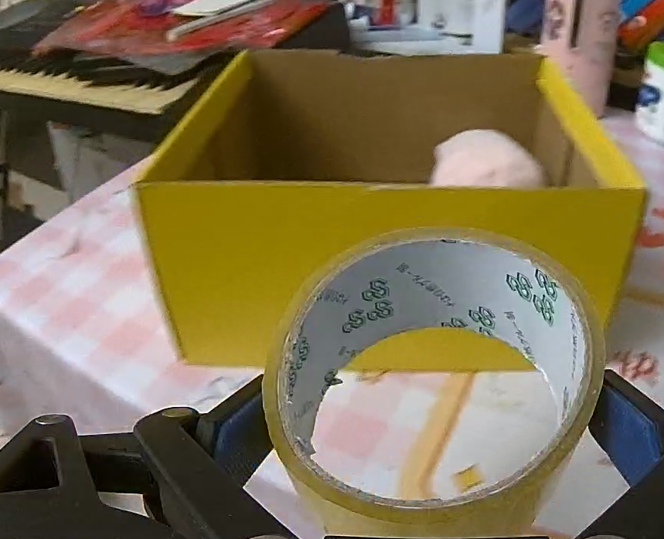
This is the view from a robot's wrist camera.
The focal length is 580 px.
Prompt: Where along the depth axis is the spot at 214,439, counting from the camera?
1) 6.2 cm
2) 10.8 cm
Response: 2) 10.8 cm

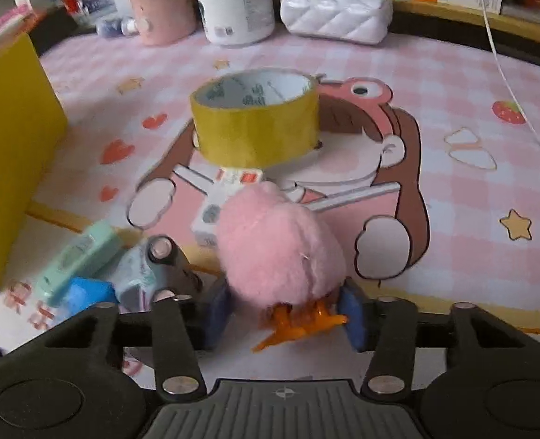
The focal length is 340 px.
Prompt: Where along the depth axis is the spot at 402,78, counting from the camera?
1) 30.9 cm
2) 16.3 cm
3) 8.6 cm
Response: 1) 30.9 cm

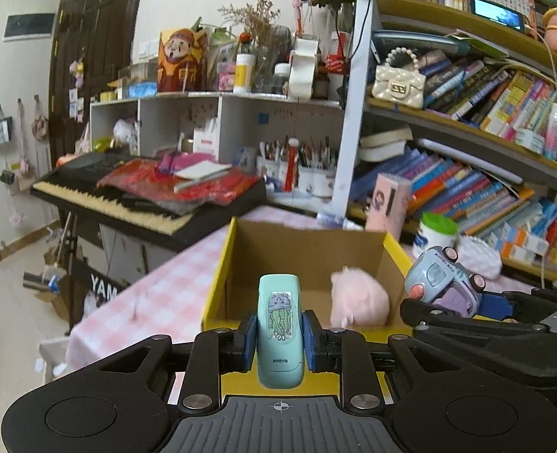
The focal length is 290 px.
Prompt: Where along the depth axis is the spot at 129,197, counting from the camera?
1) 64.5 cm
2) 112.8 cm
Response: 1) 64.5 cm

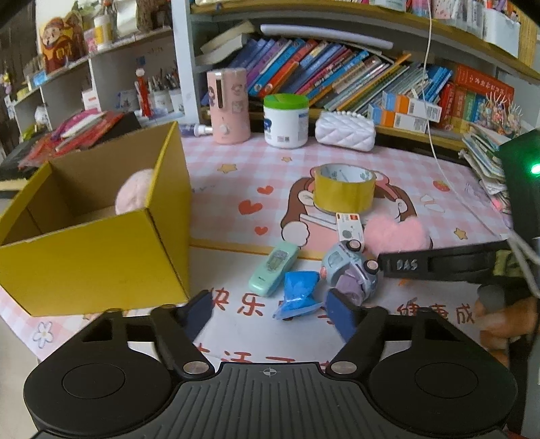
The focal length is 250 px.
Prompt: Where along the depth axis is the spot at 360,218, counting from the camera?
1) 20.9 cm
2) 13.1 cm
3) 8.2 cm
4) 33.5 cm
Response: 4) 33.5 cm

